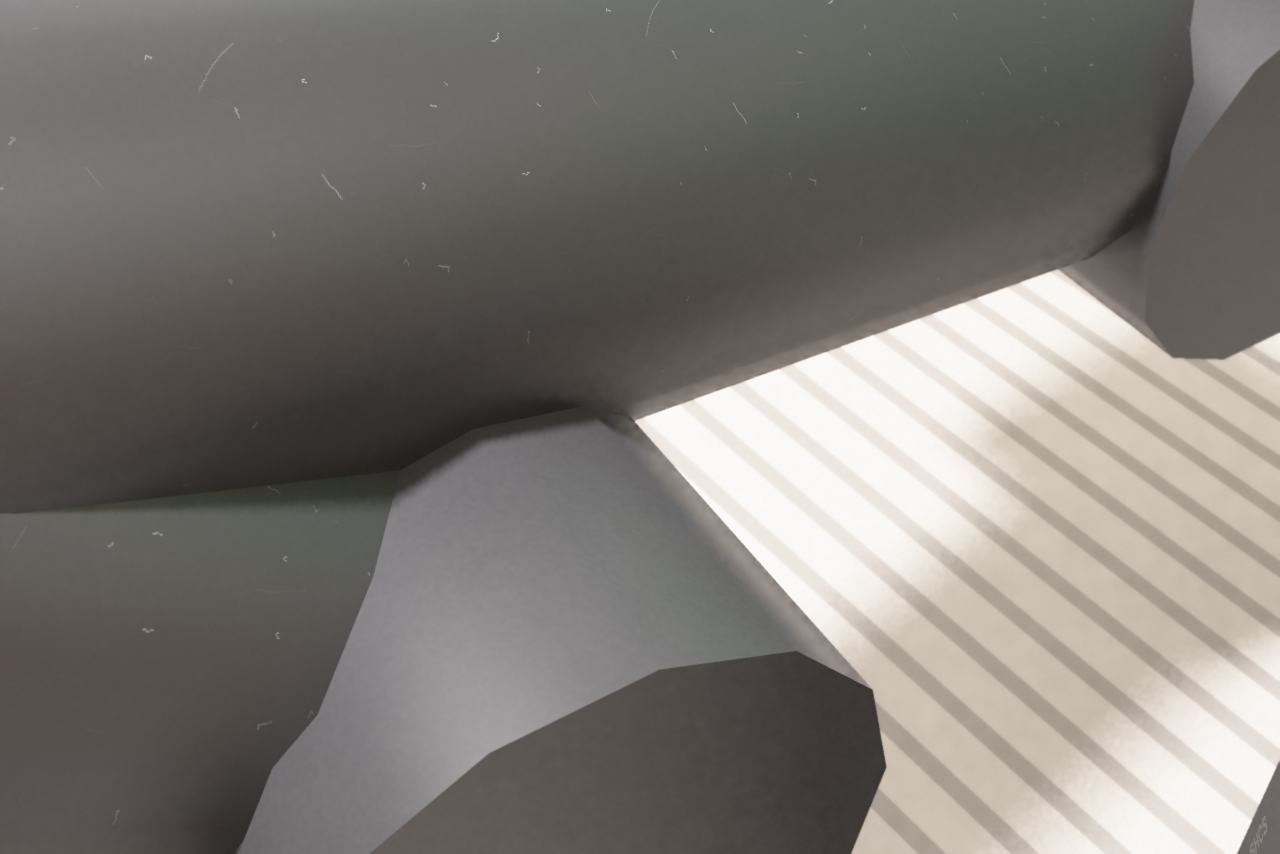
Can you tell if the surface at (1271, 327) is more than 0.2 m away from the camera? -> yes
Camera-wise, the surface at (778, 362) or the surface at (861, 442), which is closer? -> The surface at (778, 362) is the nearer one.
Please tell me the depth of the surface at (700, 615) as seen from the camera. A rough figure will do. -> The depth is 0.16 m.
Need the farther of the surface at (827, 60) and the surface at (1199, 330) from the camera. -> That's the surface at (1199, 330).
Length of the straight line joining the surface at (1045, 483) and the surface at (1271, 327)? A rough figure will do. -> 0.17 m or so.
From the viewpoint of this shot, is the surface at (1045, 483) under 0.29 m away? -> no
